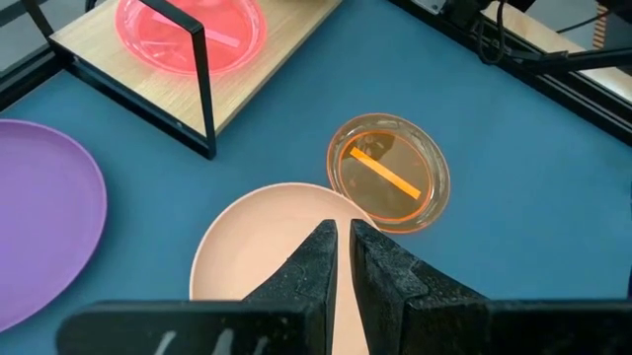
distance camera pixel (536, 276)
Approximately 38.4 centimetres
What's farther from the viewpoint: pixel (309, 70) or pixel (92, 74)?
Pixel (309, 70)
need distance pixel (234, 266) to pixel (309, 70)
Approximately 27.5 centimetres
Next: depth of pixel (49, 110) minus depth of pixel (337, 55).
Approximately -11.8 centimetres
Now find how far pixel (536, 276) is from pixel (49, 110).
Approximately 58.8 centimetres
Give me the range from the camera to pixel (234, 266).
Approximately 30.9 centimetres
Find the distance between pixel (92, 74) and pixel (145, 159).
Approximately 11.2 centimetres
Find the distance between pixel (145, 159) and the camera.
Approximately 34.1 centimetres
